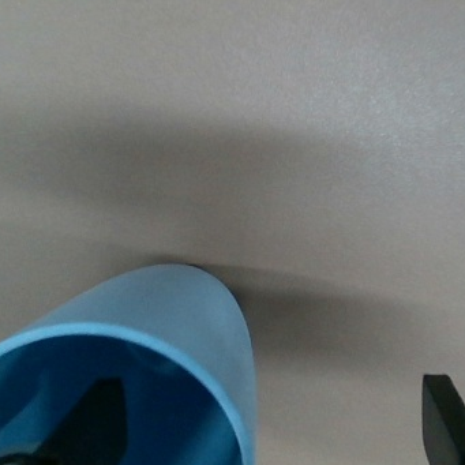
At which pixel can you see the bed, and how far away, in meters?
This image doesn't seem to have a bed in it.

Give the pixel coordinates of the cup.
(190, 325)

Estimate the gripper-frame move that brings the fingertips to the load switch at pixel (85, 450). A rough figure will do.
I'd need a view that shows the load switch, and this one doesn't.

